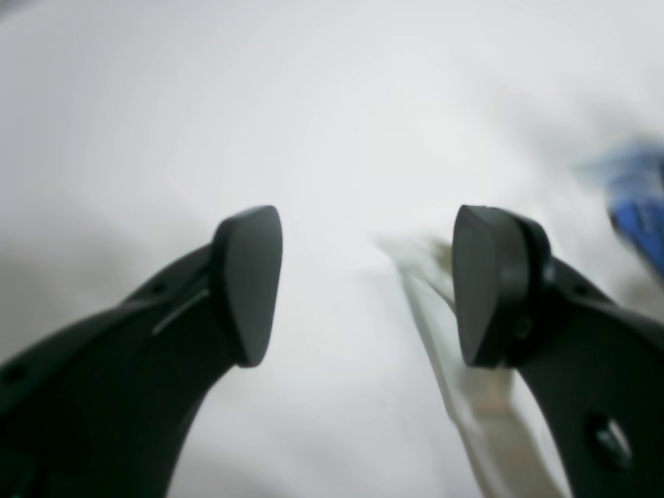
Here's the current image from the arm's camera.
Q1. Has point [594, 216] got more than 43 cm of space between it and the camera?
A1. Nope

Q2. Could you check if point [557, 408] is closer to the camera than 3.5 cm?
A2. Nope

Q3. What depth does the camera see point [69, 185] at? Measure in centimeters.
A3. It's 33.6 cm away.

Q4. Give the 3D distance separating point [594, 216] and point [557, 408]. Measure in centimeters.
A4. I get 28.6 cm.

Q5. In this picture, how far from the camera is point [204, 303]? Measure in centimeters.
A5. It's roughly 8.4 cm from the lens.

